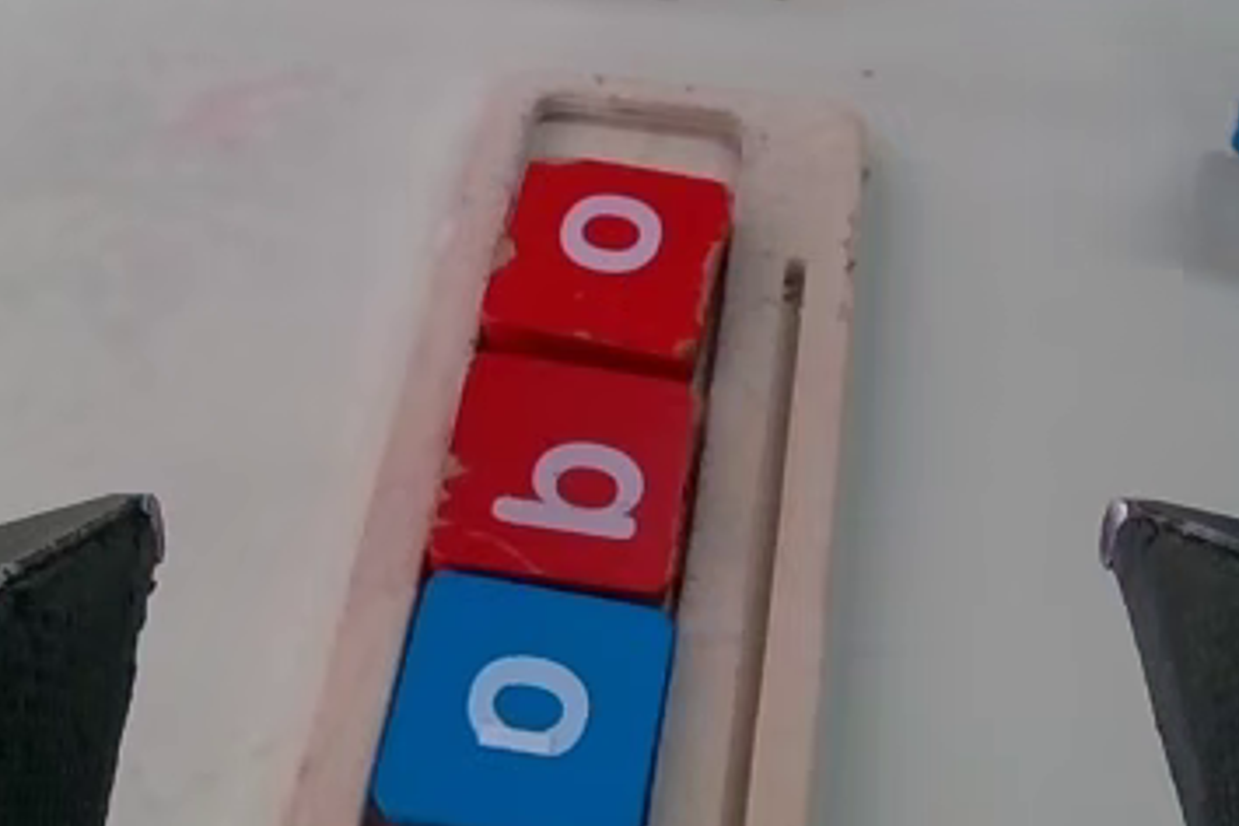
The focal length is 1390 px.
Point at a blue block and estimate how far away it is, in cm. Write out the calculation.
Location: (530, 698)
Opposite edges: (397, 692), (655, 744)
Apparent size = sqrt((655 - 397)**2 + (744 - 692)**2) = 263 px
Real size ~ 3.1 cm
Depth = focal length * real size / apparent size = 1390 * 3.1 / 263 = 16.4 cm
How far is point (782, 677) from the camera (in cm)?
16.8
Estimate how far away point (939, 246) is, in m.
0.207
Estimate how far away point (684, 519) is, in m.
0.179
